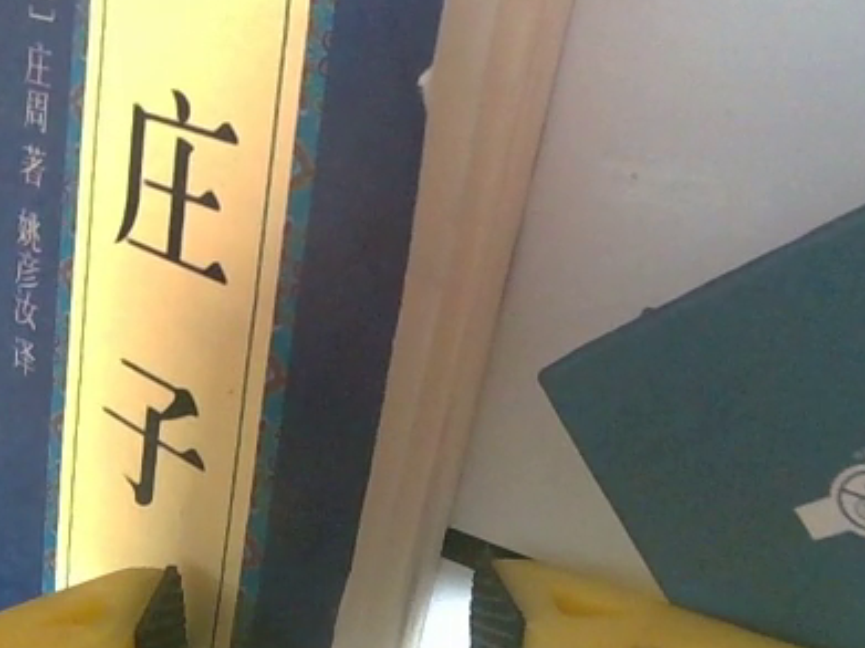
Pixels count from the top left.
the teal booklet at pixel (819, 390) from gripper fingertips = 0.053 m.
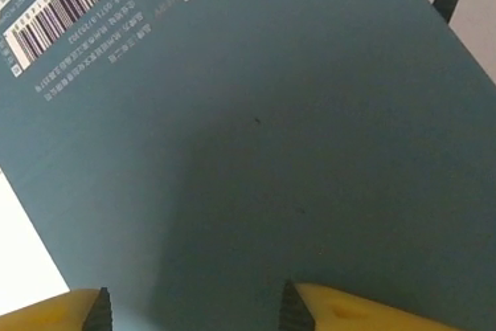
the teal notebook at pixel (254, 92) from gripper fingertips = 0.041 m.
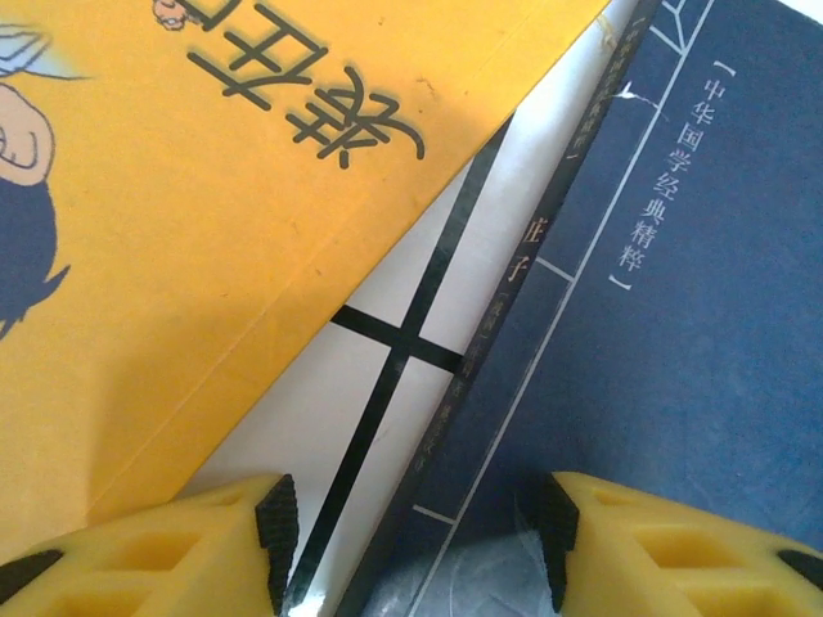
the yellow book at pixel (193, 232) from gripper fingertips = 0.060 m.
